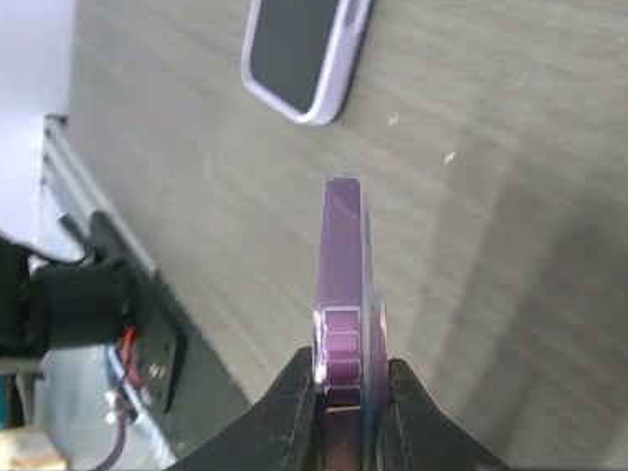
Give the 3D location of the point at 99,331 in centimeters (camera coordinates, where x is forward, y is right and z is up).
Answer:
(46.6, -15.1, -6.9)

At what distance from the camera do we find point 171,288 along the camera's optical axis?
17.61 inches

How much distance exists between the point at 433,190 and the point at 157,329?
0.900ft

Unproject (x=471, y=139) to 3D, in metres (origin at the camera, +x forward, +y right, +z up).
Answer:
(0.217, 0.053, 0.032)

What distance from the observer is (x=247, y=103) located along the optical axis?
34.9 cm

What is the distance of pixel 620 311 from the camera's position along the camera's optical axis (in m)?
0.170

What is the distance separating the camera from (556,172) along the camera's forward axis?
18.9 centimetres

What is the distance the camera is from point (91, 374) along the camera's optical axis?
614mm

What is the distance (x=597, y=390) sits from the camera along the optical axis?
17.6cm

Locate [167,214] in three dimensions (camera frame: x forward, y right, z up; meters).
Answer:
(0.446, -0.097, 0.014)

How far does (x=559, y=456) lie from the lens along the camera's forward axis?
0.186m

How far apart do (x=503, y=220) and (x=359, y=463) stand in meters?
0.114

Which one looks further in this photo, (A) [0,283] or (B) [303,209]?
(A) [0,283]

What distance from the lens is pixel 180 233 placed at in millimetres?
428

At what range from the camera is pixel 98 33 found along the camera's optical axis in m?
0.566

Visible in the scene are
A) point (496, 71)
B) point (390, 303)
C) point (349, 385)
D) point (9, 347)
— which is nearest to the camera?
point (349, 385)

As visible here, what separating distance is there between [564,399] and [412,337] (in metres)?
0.069

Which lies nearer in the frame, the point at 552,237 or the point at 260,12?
the point at 552,237

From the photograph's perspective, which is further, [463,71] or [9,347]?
[9,347]

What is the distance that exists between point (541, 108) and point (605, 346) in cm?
7.3

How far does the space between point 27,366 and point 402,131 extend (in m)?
0.325

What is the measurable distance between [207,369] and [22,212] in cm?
45.5

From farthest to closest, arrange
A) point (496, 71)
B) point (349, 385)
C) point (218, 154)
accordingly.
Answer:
1. point (218, 154)
2. point (496, 71)
3. point (349, 385)
